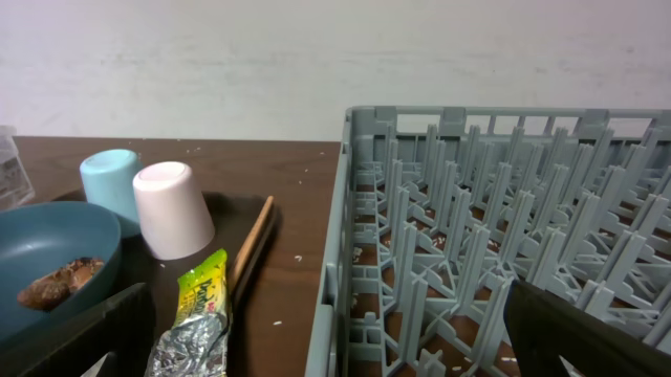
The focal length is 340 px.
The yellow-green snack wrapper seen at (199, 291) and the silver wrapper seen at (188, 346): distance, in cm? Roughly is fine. Around 5 centimeters.
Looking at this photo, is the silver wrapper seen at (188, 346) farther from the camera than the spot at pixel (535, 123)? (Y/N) N
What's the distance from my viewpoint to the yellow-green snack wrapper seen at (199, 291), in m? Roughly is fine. Roughly 0.28 meters.
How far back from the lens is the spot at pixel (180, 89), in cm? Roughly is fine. Its depth is about 58 centimeters.
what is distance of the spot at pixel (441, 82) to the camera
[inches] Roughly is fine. I'd say 21 inches.
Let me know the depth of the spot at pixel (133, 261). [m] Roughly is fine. It's about 0.35 meters away.
